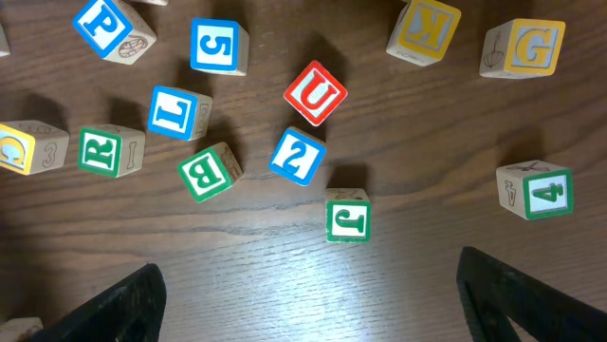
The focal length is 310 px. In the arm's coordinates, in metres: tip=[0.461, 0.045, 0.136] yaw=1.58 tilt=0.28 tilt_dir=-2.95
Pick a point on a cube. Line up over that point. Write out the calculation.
Cube: pixel (180, 108)
Where the gripper would land: (311, 187)
Gap right in the picture: about -0.084 m
Gap up in the picture: about 0.057 m
Picture right, in the arm's axes = (cos(yaw), sin(yaw)) = (cos(1.58), sin(1.58)) = (-0.009, 1.000)
Picture up, in the arm's axes = (-sin(yaw), cos(yaw)) = (-1.000, -0.009)
Move = gap right * picture right + gap up * picture up = -0.084 * (-0.009, 1.000) + 0.057 * (-1.000, -0.009) = (-0.056, -0.085) m
New position = tip + move = (0.461, 0.045) + (-0.056, -0.085) = (0.405, -0.040) m
Length of the move = sqrt((-0.056)^2 + (-0.085)^2) = 0.102 m
Lined up before the move (within 0.02 m)? 0.102 >= 0.02, so no
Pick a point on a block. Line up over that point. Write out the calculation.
Block: pixel (534, 181)
Where the gripper would land: (311, 187)
Gap right in the picture: about 0.145 m
Gap up in the picture: about 0.013 m
Picture right, in the arm's axes = (cos(yaw), sin(yaw)) = (cos(1.58), sin(1.58)) = (-0.009, 1.000)
Picture up, in the arm's axes = (-sin(yaw), cos(yaw)) = (-1.000, -0.009)
Move = gap right * picture right + gap up * picture up = 0.145 * (-0.009, 1.000) + 0.013 * (-1.000, -0.009) = (-0.014, 0.145) m
New position = tip + move = (0.461, 0.045) + (-0.014, 0.145) = (0.447, 0.190) m
Length of the move = sqrt((-0.014)^2 + 0.145^2) = 0.146 m
Lined up before the move (within 0.02 m)? 0.146 >= 0.02, so no
